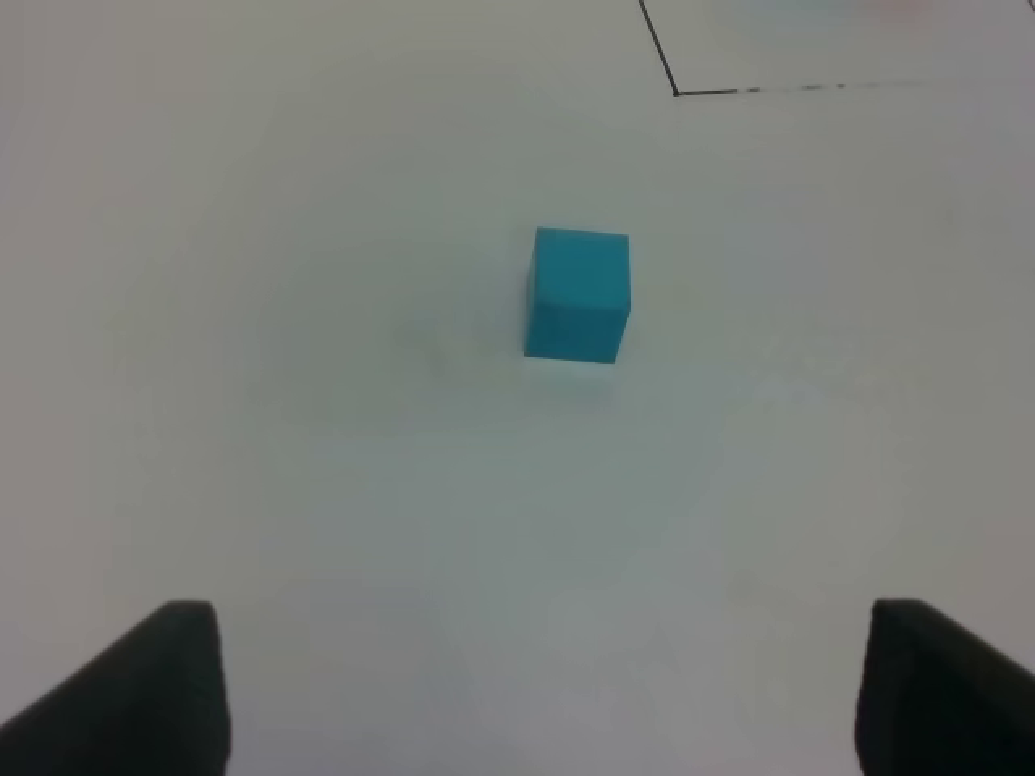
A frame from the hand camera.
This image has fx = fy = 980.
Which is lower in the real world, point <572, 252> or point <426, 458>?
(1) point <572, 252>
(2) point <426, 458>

(2)

